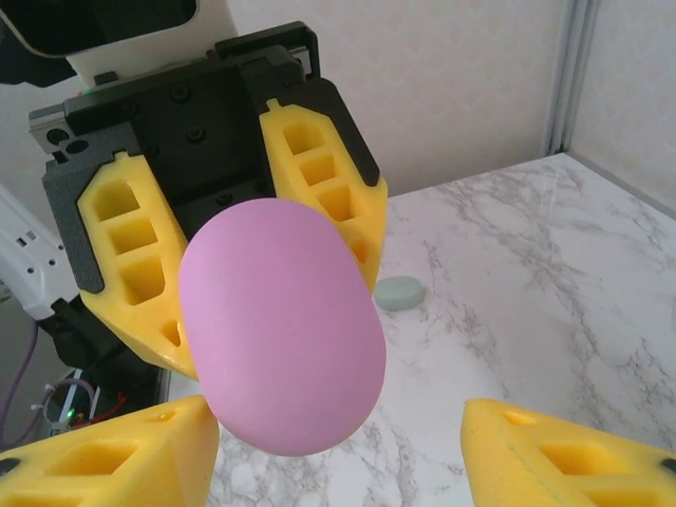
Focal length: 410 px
Operator: Quick check: how far is pixel column 266, row 56 from the case at column 280, row 329?
Robot: Approximately 96 mm.
Operator: Which is further into the scene, pixel column 614, row 246 or pixel column 468, row 459?
Robot: Pixel column 614, row 246.
Operator: Compare pixel column 200, row 98 with the case at column 280, row 329: which one is closer to the camera?
Robot: The case at column 280, row 329.
Operator: quick q: pixel column 266, row 56 under 300 mm from the cam? (yes/no)
Robot: Yes.
Operator: Work out how far pixel column 313, row 222 is from the camera's viewpoint.
Robot: Approximately 96 mm.
